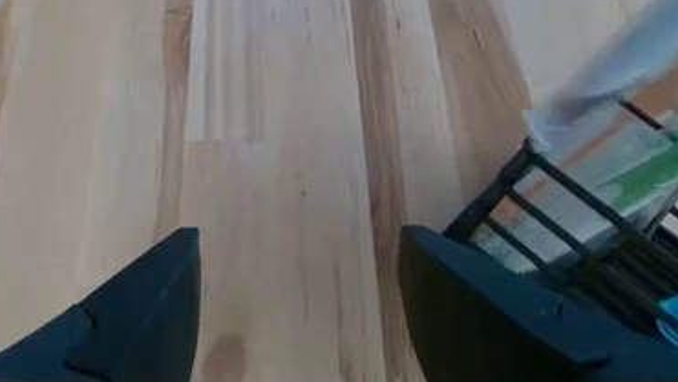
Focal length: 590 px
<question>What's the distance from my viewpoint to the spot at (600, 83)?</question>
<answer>The estimated depth of the spot at (600, 83) from the camera is 19.4 cm.</answer>
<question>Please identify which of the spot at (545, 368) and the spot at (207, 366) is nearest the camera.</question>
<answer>Comparing the spot at (545, 368) and the spot at (207, 366), the smaller distance from the camera belongs to the spot at (545, 368).</answer>
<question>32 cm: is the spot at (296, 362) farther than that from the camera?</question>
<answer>no</answer>
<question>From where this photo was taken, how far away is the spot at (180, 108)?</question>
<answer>The z-distance from the camera to the spot at (180, 108) is 28.5 cm.</answer>
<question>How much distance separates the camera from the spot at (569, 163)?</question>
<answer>The camera depth at the spot at (569, 163) is 19.6 cm.</answer>
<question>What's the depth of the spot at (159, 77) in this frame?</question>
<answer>The spot at (159, 77) sits 29.1 cm from the camera.</answer>
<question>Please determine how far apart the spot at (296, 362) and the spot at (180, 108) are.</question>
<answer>The 3D distance between the spot at (296, 362) and the spot at (180, 108) comes to 13.3 cm.</answer>
